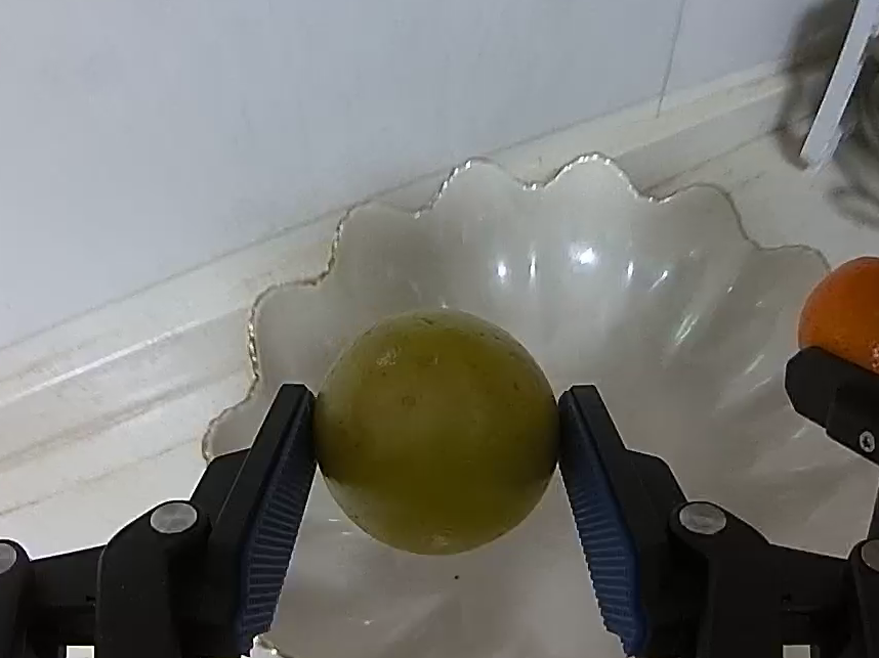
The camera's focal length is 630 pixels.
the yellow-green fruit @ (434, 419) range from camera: 0.096 m
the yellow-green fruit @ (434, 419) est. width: 0.041 m
